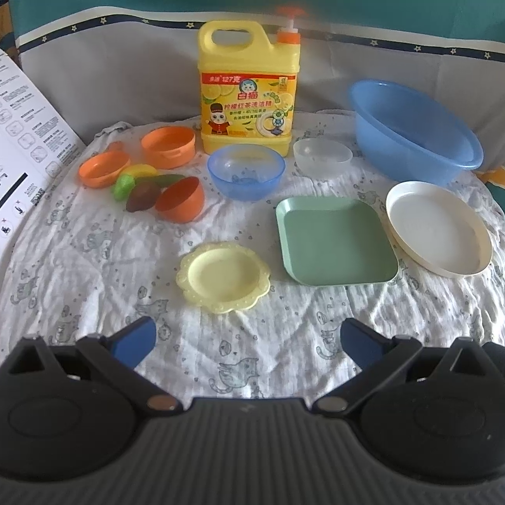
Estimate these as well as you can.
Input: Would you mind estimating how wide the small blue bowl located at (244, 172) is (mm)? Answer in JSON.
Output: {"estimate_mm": 99}
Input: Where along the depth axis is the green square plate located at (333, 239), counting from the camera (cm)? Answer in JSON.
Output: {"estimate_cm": 34.7}
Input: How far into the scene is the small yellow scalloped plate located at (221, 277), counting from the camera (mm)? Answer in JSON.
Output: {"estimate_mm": 306}
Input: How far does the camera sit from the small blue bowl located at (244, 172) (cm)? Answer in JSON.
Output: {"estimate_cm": 43.1}
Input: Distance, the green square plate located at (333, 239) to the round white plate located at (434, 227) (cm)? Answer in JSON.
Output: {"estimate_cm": 17.8}
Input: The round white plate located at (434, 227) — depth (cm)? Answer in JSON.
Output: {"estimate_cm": 36.7}
